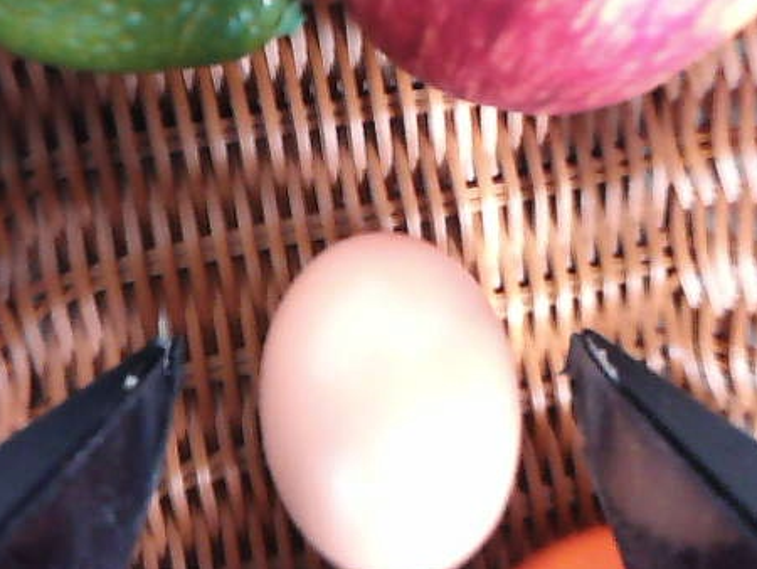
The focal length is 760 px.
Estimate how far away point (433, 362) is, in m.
0.12
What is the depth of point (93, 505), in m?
0.09
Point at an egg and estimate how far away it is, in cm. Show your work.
Pixel: (389, 376)
Edge pixels: (259, 404), (518, 404)
Apparent span = 518 − 259 = 259 px
Real span ≈ 4.2 cm
Distance from the camera = focal length × real span ÷ apparent span = 760 × 4.2 ÷ 259 = 12.3 cm
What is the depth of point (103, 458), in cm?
9.5
